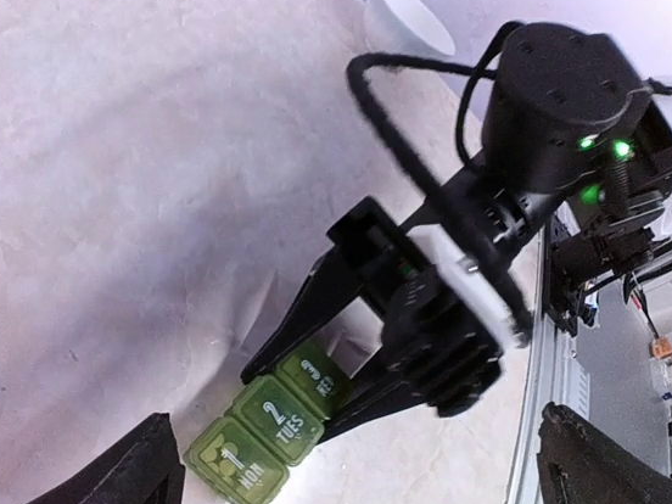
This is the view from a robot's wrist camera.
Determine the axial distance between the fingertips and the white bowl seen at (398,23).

39.4 centimeters

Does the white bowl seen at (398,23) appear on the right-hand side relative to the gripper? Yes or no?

yes

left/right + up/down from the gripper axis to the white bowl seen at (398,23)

4.7 centimeters to the right and 9.4 centimeters up

